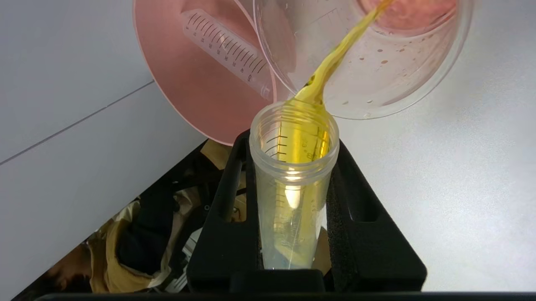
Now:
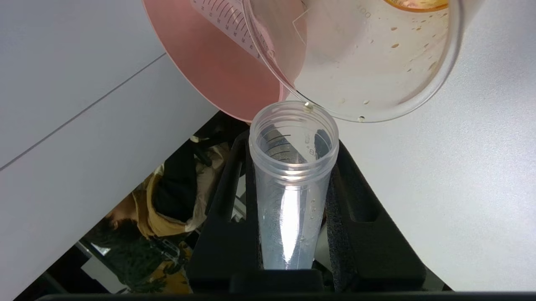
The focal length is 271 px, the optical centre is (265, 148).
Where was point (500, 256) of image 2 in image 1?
[483, 284]
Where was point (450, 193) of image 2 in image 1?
[431, 219]
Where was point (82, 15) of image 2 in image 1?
[67, 36]
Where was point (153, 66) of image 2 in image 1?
[132, 97]
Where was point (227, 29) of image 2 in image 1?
[218, 53]
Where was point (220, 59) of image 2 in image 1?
[207, 86]
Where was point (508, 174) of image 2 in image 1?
[484, 194]
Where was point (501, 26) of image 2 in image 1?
[467, 54]
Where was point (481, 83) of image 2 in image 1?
[454, 106]
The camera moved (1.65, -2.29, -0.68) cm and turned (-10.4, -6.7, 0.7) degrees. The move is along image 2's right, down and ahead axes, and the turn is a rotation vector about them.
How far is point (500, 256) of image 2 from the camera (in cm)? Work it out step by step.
In image 1: (483, 284)
Lens distortion: small
Corrected for the turn = (483, 284) rotated by (10.4, 6.7, -0.7) degrees = (523, 235)
Parallax in x = 523 - 500 = 23 px
Pixels from centre = 523 - 265 = 258 px
Depth = (focal length * move right - pixels from centre * move ahead) / parallax = (271 * 1.65 - 258 * (-0.68)) / 23 = (447.15 - (-175.44)) / 23 = 622.59 / 23 = 27.1 cm
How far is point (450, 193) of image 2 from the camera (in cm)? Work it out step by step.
In image 1: (431, 219)
Lens distortion: small
Corrected for the turn = (431, 219) rotated by (10.4, 6.7, -0.7) degrees = (473, 170)
Parallax in x = 473 - 450 = 23 px
Pixels from centre = 473 - 265 = 208 px
Depth = (focal length * move right - pixels from centre * move ahead) / parallax = (271 * 1.65 - 208 * (-0.68)) / 23 = (447.15 - (-141.44)) / 23 = 588.59 / 23 = 25.6 cm
